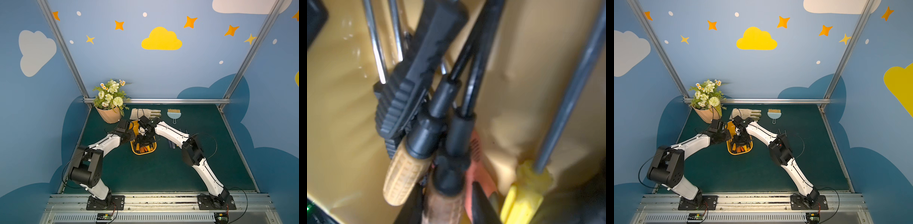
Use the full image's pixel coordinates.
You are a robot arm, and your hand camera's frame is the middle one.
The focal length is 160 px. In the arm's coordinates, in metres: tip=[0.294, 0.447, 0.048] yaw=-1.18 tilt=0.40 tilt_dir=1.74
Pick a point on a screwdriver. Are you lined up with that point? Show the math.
Screwdriver: pixel (443, 216)
Spot straight below the gripper: (441, 199)
Offset right in the image ≈ 0.005 m
Offset up in the image ≈ 0.004 m
Image right, in the arm's axes = (cos(yaw), sin(yaw)) = (cos(-1.18), sin(-1.18)) = (0.381, -0.925)
Image up, in the arm's axes = (-sin(yaw), cos(yaw)) = (0.925, 0.381)
Move = offset right * image right + offset up * image up = 0.005 * (0.381, -0.925) + 0.004 * (0.925, 0.381) = (0.006, -0.003) m
New position = tip + move = (0.294, 0.447) + (0.006, -0.003) = (0.300, 0.444) m
Distance to move = sqrt(0.006^2 + (-0.003)^2) = 0.007 m
Lined up (within 0.02 m)? 0.007 < 0.02, so yes
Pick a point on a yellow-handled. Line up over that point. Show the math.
Yellow-handled: pixel (521, 206)
Spot straight below the gripper: (441, 199)
Offset right in the image ≈ 0.044 m
Offset up in the image ≈ -0.001 m
Image right, in the arm's axes = (cos(yaw), sin(yaw)) = (cos(-1.18), sin(-1.18)) = (0.381, -0.925)
Image up, in the arm's axes = (-sin(yaw), cos(yaw)) = (0.925, 0.381)
Move = offset right * image right + offset up * image up = 0.044 * (0.381, -0.925) + (-0.001) * (0.925, 0.381) = (0.016, -0.041) m
New position = tip + move = (0.294, 0.447) + (0.016, -0.041) = (0.310, 0.406) m
Distance to move = sqrt(0.016^2 + (-0.041)^2) = 0.044 m
Lined up before the move (within 0.02 m)? 0.044 >= 0.02, so no
